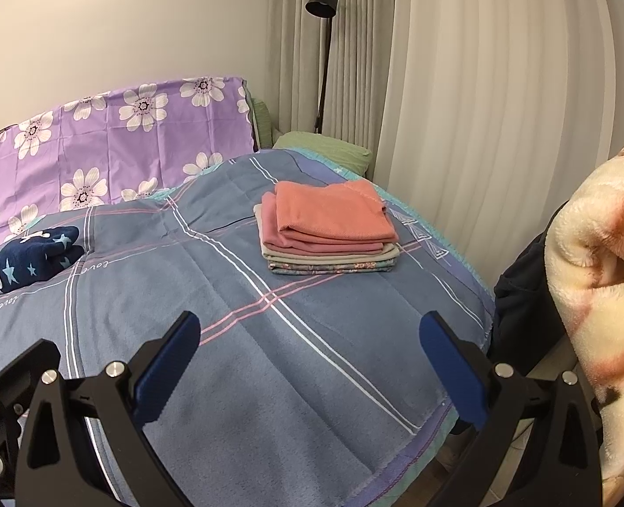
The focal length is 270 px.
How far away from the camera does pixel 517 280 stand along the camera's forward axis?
1.165 feet

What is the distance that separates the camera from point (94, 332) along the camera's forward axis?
0.952 feet

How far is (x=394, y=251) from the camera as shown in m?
0.441

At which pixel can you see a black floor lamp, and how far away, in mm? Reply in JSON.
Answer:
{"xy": [322, 1], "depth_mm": 701}

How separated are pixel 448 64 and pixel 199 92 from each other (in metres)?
1.122

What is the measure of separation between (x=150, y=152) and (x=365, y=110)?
3.139 feet

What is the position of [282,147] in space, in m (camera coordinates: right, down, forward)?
(-0.137, -0.498, 1.196)

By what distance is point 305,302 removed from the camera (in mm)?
371

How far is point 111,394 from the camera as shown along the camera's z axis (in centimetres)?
5.3

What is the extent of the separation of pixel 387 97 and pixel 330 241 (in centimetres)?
82.1

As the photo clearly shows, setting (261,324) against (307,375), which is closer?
(307,375)

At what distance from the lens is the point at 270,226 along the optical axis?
0.414m

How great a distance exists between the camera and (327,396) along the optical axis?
26.4cm

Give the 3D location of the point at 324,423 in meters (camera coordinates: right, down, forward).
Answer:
(0.013, 0.175, 0.237)

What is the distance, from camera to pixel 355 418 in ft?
0.801

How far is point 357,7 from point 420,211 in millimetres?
922

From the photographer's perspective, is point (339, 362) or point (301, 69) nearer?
point (339, 362)

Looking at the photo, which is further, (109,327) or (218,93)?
(218,93)

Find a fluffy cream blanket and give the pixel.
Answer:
(607,282)
